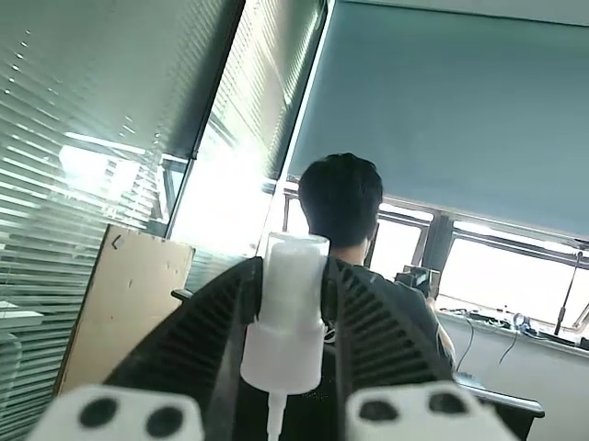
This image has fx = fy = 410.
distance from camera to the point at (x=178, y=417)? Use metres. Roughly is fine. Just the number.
0.07
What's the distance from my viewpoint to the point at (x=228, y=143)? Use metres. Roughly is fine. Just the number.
1.49
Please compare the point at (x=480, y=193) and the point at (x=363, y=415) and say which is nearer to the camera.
point at (x=363, y=415)
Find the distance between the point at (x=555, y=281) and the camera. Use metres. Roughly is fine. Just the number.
1.92
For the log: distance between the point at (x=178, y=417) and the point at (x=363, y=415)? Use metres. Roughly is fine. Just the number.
0.03
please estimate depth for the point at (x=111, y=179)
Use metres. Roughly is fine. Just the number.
1.02
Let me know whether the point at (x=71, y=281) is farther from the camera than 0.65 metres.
Yes.
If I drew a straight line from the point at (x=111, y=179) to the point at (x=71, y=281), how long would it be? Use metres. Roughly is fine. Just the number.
0.26
